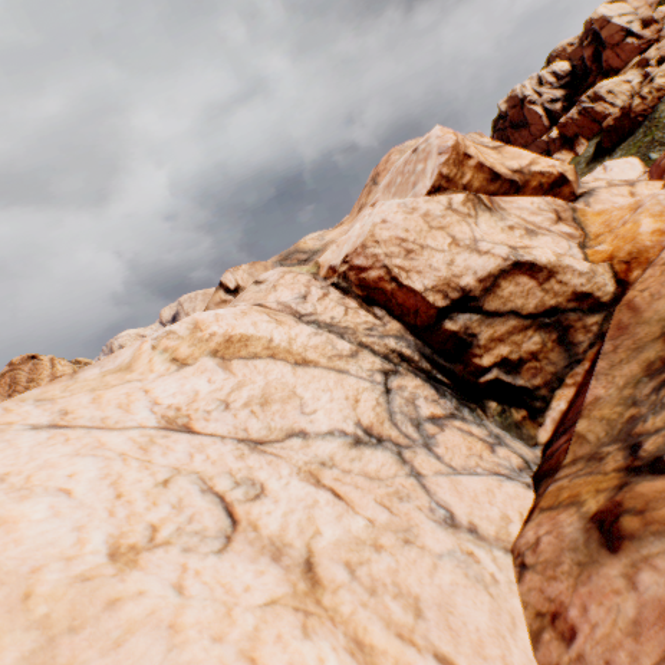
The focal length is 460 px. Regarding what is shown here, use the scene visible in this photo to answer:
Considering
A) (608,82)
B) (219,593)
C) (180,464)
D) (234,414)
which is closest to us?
(219,593)

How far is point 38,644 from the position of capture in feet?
15.9

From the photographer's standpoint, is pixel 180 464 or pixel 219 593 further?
pixel 180 464

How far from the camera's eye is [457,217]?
618 inches

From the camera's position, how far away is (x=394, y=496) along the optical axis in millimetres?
9804

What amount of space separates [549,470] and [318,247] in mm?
16064

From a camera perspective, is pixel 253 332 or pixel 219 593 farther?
pixel 253 332

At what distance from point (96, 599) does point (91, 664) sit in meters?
0.67

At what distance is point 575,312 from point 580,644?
9725 mm

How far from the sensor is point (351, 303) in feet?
53.0

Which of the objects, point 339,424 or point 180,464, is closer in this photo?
point 180,464

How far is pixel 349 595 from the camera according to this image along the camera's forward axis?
6.90m

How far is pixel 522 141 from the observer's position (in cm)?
8028

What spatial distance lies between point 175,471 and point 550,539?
247 inches

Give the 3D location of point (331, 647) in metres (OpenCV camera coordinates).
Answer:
(-0.06, 3.68, 5.79)

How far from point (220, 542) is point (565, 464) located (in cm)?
706

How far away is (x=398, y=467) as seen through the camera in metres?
10.9

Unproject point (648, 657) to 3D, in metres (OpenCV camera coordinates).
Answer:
(3.35, 3.45, 5.60)

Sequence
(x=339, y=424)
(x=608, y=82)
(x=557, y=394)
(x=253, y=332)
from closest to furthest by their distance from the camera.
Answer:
(x=339, y=424) → (x=253, y=332) → (x=557, y=394) → (x=608, y=82)

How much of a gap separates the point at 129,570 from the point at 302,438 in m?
5.16

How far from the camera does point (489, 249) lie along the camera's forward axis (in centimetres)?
1482

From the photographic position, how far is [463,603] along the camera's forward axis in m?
7.41

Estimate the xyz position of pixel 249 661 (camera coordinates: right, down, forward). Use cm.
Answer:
(-91, 343, 509)
